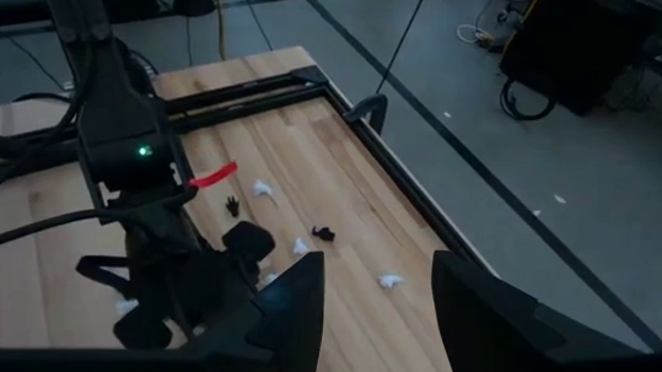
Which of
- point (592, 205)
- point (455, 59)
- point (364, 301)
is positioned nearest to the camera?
point (364, 301)

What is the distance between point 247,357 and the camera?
0.049 m

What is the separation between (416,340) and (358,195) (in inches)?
9.78

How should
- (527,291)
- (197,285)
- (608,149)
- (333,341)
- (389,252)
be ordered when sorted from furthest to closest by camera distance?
(608,149), (527,291), (389,252), (333,341), (197,285)

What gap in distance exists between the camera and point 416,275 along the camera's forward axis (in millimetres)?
576

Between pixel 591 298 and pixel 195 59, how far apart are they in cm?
225.7

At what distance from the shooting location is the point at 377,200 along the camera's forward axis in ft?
2.171

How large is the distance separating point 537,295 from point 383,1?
2.447m

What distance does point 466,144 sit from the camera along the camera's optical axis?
208.7 centimetres

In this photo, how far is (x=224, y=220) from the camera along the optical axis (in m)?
0.605

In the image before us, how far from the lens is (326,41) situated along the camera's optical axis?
262.4cm

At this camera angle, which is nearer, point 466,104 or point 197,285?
point 197,285

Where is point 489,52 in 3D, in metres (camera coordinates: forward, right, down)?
(2.739, 1.088, -0.917)

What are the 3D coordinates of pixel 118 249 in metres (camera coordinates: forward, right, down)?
(0.554, -0.293, 0.088)

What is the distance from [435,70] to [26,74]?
2.259 m

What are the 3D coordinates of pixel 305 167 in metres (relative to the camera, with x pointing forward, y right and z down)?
(0.694, -0.044, -0.031)

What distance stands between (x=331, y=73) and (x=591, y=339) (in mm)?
2429

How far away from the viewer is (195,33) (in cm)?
246.3

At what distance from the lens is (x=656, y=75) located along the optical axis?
7.837 ft

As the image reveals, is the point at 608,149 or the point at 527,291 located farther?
the point at 608,149

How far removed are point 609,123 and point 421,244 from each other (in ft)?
7.731

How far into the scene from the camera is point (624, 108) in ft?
7.978

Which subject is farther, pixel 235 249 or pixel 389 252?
pixel 389 252
